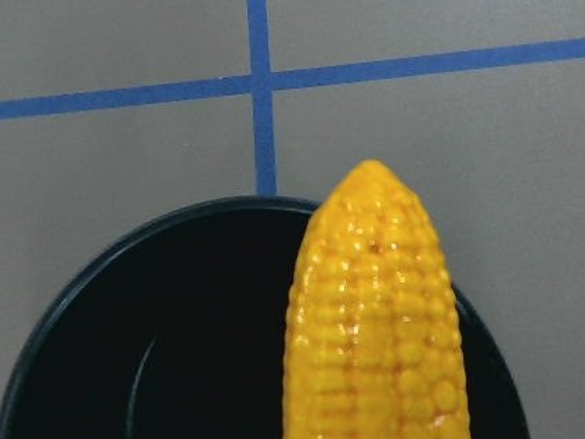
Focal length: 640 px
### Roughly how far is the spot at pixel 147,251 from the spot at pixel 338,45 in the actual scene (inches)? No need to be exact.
6

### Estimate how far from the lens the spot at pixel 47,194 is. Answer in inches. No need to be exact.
13

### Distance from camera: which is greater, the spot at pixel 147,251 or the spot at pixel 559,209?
spot at pixel 559,209

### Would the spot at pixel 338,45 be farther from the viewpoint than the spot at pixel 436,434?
yes

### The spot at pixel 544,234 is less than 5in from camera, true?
no

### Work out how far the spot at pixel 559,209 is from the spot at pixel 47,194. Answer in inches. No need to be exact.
10

